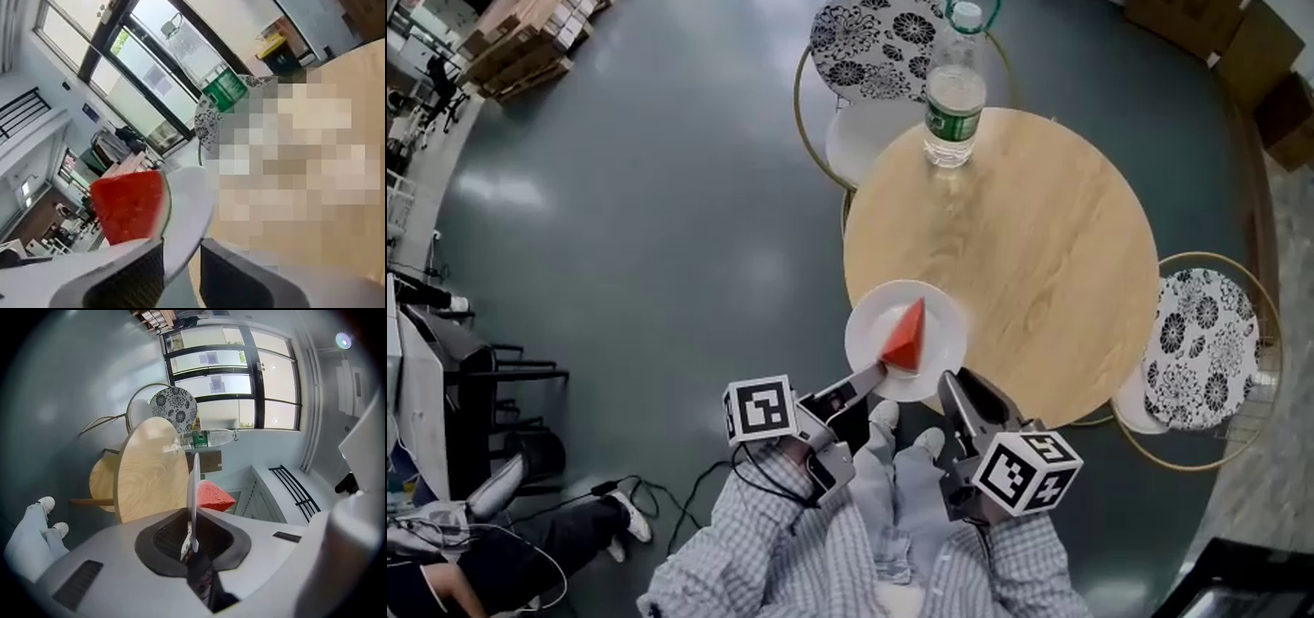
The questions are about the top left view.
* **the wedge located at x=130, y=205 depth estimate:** 14 centimetres
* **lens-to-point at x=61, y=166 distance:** 518 centimetres
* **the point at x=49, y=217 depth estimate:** 507 centimetres
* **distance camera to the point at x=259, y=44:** 232 centimetres
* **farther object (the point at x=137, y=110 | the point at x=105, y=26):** the point at x=137, y=110
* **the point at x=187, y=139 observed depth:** 366 centimetres
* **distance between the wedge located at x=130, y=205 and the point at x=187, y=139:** 353 centimetres
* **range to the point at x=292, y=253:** 15 centimetres
